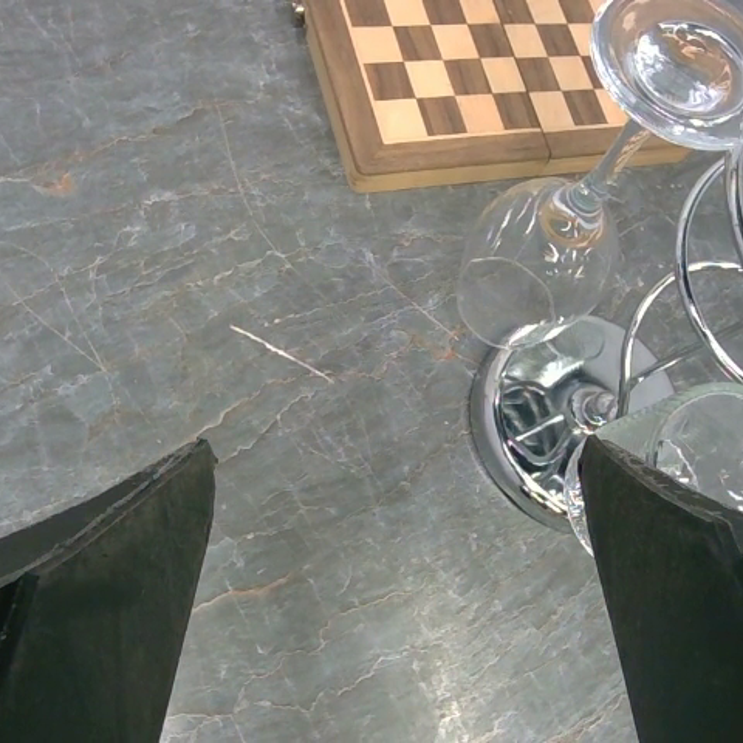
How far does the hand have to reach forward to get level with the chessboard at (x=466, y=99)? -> roughly 14.5 inches
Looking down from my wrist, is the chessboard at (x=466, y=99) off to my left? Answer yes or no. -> no
